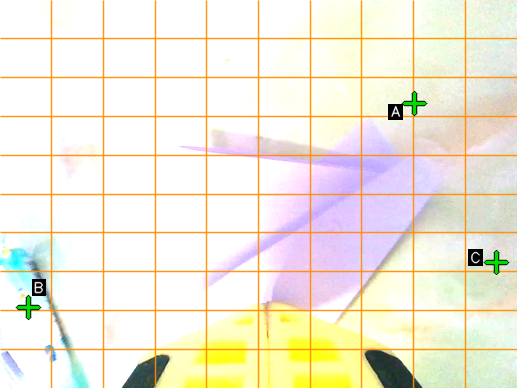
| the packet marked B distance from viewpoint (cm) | 28 |
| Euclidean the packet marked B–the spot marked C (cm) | 34 |
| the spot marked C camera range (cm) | 6 |
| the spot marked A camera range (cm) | 7 |
